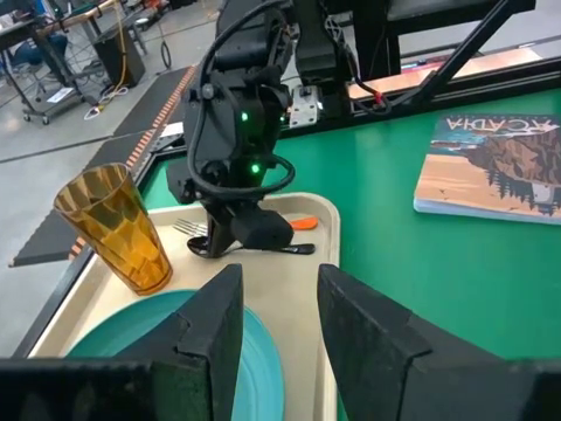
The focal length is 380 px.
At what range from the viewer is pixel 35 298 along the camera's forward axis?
6.381 feet

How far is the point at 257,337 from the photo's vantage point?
373mm

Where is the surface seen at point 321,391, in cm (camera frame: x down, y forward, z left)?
(16.3, 34.4, -3.7)

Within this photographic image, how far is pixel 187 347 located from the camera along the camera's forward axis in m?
0.06

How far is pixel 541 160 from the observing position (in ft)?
1.63

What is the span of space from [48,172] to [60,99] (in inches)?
66.02

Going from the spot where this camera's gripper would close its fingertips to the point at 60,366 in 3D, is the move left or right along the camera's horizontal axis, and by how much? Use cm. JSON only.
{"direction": "left", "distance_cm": 2.1}

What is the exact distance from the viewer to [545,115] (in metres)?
0.57

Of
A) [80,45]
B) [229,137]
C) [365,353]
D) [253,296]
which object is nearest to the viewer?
[365,353]

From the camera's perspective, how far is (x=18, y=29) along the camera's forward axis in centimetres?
398.6

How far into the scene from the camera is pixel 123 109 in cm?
390.2

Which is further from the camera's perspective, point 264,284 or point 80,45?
point 80,45

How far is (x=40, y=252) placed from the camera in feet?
7.43

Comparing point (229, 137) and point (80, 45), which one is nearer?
point (229, 137)

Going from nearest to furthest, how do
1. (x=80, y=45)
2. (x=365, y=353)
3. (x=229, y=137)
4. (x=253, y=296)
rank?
1. (x=365, y=353)
2. (x=229, y=137)
3. (x=253, y=296)
4. (x=80, y=45)

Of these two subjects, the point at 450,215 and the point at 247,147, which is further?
the point at 450,215

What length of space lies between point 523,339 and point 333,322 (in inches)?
13.35

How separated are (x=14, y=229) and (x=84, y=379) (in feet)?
10.40

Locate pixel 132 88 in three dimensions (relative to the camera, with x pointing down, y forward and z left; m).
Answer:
(-1.449, 4.350, 1.758)

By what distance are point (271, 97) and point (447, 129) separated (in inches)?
13.15

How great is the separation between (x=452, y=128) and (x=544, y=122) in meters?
0.11

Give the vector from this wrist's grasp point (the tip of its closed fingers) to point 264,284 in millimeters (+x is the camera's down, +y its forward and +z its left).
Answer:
(69, 347, 20)

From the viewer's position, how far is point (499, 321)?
368 mm

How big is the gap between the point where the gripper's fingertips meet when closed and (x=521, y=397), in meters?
0.07

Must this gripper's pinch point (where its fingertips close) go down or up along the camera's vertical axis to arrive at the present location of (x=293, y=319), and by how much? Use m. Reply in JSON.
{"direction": "down", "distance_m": 0.098}

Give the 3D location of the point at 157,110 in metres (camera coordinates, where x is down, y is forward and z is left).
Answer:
(-0.976, 3.608, 1.209)

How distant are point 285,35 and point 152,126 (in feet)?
10.55
